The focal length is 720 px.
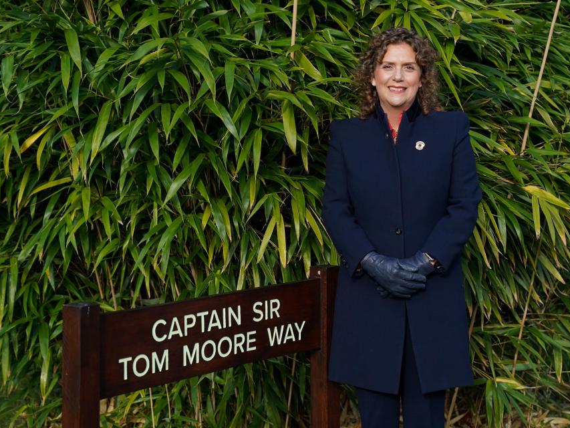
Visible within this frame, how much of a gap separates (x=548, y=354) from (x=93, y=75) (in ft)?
7.59

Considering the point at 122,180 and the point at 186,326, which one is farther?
the point at 122,180

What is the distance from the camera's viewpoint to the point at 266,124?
245 cm

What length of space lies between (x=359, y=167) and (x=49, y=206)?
1.21m

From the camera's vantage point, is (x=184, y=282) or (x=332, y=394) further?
(x=184, y=282)

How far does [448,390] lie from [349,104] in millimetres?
1359

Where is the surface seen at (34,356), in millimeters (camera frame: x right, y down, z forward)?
(-1005, 570, 2884)

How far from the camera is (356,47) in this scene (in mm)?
2883

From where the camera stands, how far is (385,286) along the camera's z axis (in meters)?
2.01

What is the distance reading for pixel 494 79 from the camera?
2.85m

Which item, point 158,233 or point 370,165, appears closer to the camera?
point 370,165

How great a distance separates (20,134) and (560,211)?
210 cm

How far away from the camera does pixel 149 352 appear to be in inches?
68.4

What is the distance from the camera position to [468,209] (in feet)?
6.69

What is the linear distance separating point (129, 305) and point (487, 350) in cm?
146

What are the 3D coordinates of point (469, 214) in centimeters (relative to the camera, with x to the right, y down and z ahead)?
(53, 0, 204)

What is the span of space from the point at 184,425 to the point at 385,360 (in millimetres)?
1060

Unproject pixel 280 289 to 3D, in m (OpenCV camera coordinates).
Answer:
(-0.01, 0.22, 2.06)

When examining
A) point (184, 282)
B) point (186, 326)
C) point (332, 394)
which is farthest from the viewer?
point (184, 282)

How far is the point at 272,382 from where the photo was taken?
271 centimetres

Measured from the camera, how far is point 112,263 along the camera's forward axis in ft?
9.02

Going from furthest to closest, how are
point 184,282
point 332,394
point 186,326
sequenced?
1. point 184,282
2. point 332,394
3. point 186,326

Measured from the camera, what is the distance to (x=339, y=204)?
2129 millimetres
